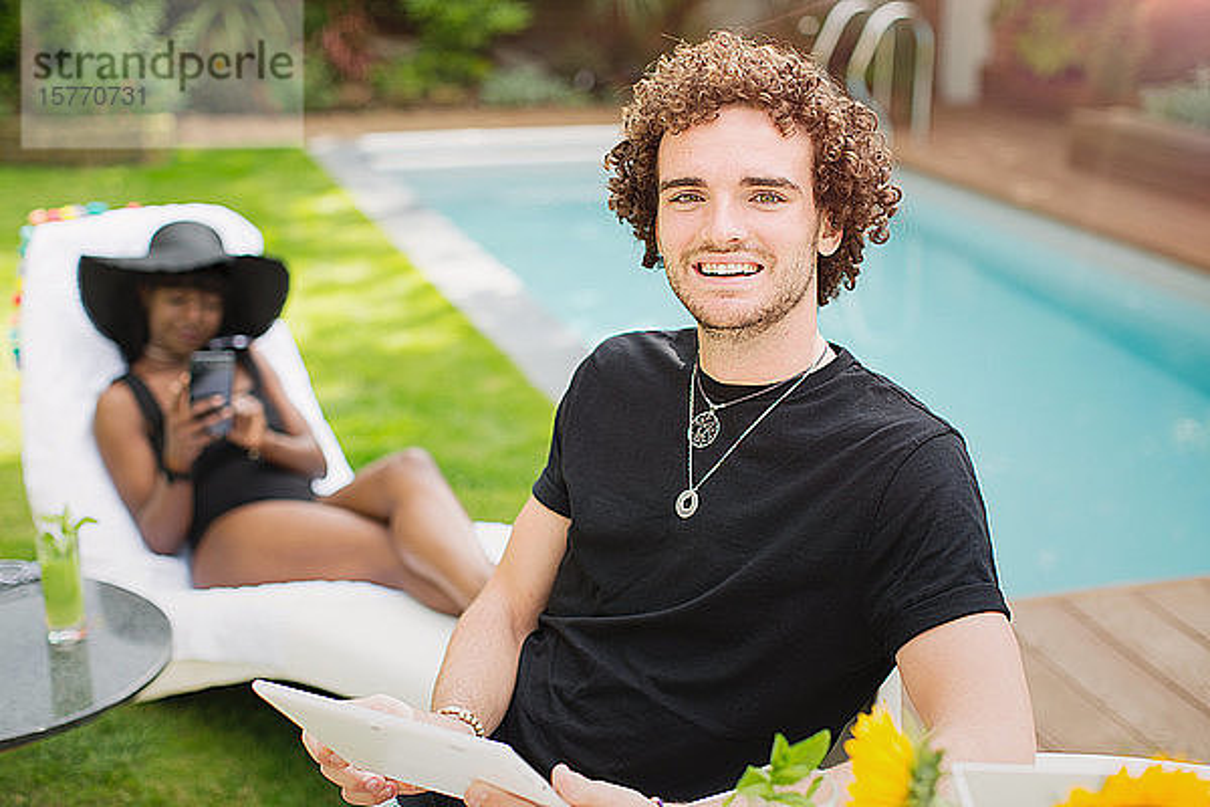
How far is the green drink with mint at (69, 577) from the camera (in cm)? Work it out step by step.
Edges: (67, 510), (56, 645)
Real span ≈ 21.4 cm
Span in pixels = √((67 - 56)² + (645 - 510)²) = 135 px
Focal length ≈ 1350 px
Depth = focal length · real span / span in pixels = 1350 · 21.4 / 135 = 214.0 cm
